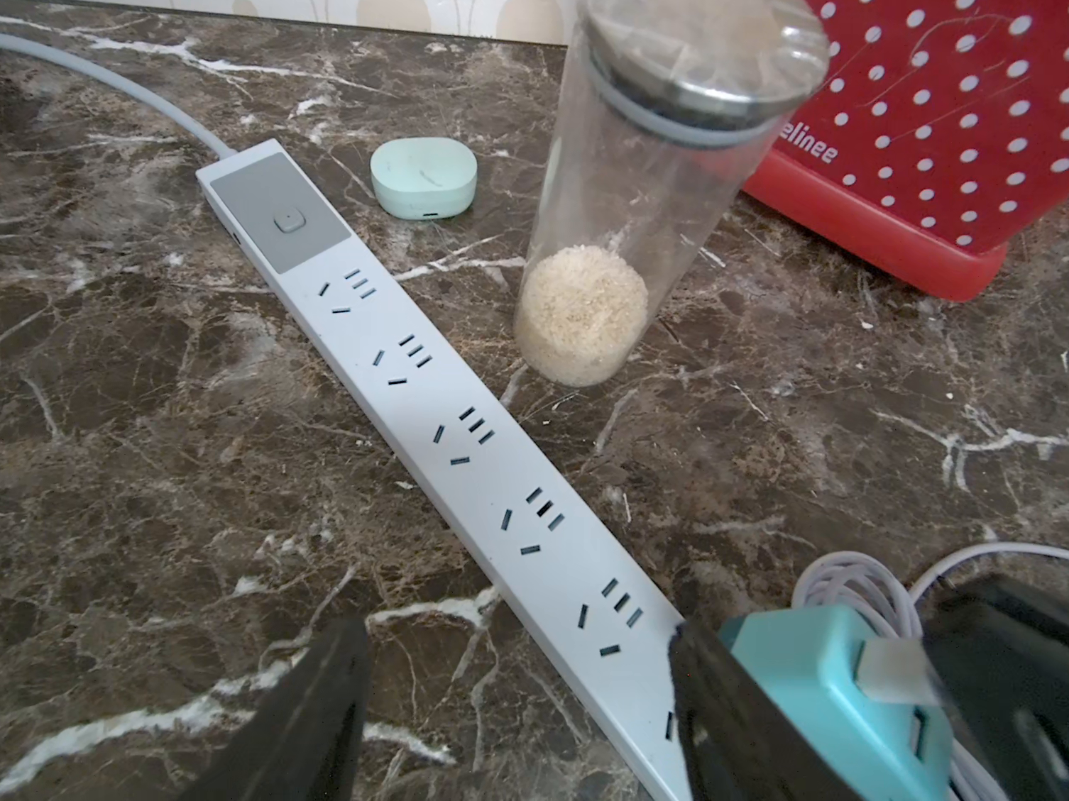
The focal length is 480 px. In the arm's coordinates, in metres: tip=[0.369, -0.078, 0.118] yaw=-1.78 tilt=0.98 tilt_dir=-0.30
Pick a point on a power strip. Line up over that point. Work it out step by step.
Power strip: pixel (431, 430)
Where the gripper would land: (479, 651)
Gap right in the image ≈ -0.025 m
Gap up in the image ≈ 0.073 m
Image right, in the arm's axes = (cos(yaw), sin(yaw)) = (cos(-1.78), sin(-1.78)) = (-0.208, -0.978)
Image up, in the arm's axes = (-sin(yaw), cos(yaw)) = (0.978, -0.208)
Move = gap right × image right + gap up × image up = -0.025 × (-0.208, -0.978) + 0.073 × (0.978, -0.208) = (0.077, 0.009) m
New position = tip + move = (0.369, -0.078) + (0.077, 0.009) = (0.446, -0.069) m
Distance to move = √(0.077² + 0.009²) = 0.078 m
Already lined up (within 0.02 m)? 0.078 ≥ 0.02, so no
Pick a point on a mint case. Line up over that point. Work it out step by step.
Mint case: pixel (421, 177)
Where the gripper would land: (479, 651)
Gap right in the image ≈ -0.041 m
Gap up in the image ≈ 0.212 m
Image right, in the arm's axes = (cos(yaw), sin(yaw)) = (cos(-1.78), sin(-1.78)) = (-0.208, -0.978)
Image up, in the arm's axes = (-sin(yaw), cos(yaw)) = (0.978, -0.208)
Move = gap right × image right + gap up × image up = -0.041 × (-0.208, -0.978) + 0.212 × (0.978, -0.208) = (0.216, -0.004) m
New position = tip + move = (0.369, -0.078) + (0.216, -0.004) = (0.585, -0.082) m
Distance to move = √(0.216² + (-0.004)²) = 0.216 m
Already lined up (within 0.02 m)? 0.216 ≥ 0.02, so no
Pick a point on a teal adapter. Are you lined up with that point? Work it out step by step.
Teal adapter: pixel (822, 680)
Where the gripper would land: (479, 651)
Gap right in the image ≈ 0.076 m
Gap up in the image ≈ -0.007 m
Image right, in the arm's axes = (cos(yaw), sin(yaw)) = (cos(-1.78), sin(-1.78)) = (-0.208, -0.978)
Image up, in the arm's axes = (-sin(yaw), cos(yaw)) = (0.978, -0.208)
Move = gap right × image right + gap up × image up = 0.076 × (-0.208, -0.978) + (-0.007) × (0.978, -0.208) = (-0.023, -0.073) m
New position = tip + move = (0.369, -0.078) + (-0.023, -0.073) = (0.346, -0.151) m
Distance to move = √((-0.023)² + (-0.073)²) = 0.077 m
Lined up (within 0.02 m)? 0.077 ≥ 0.02, so no
